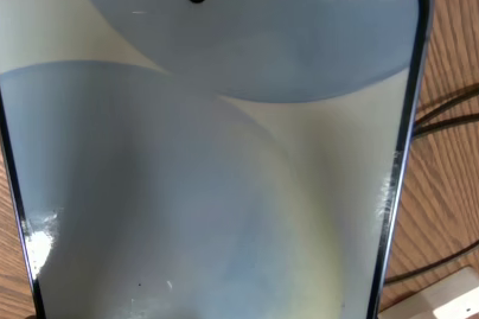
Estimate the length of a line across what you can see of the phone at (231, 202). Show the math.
True size ≈ 7.3 cm
Edge pixels: (14, 202), (397, 202)
Size in pixels = 397 − 14 = 383 px
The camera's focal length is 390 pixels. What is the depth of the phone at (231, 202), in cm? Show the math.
Distance = focal length × true size ÷ size in pixels = 390 × 7.3 ÷ 383 = 7.4 cm
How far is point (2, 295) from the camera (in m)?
0.28
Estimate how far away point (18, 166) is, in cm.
7.3
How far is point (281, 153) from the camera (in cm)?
6.9
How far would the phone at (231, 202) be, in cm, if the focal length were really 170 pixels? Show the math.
Distance = focal length × true size ÷ size in pixels = 170 × 7.3 ÷ 383 = 3.2 cm
